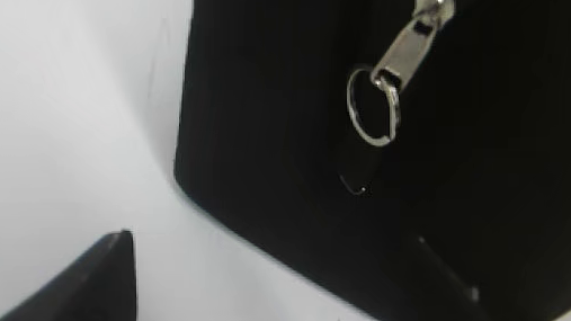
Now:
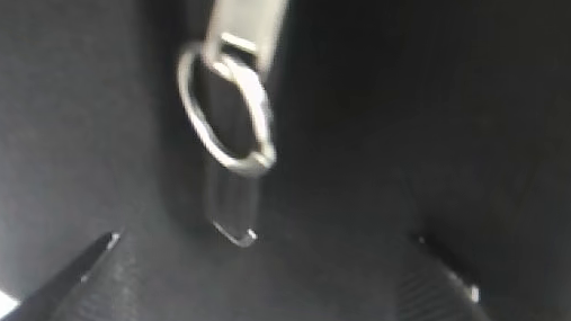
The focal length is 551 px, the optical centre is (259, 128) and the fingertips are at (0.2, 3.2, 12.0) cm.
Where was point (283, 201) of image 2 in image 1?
[381, 179]
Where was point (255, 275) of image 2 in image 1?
[349, 223]
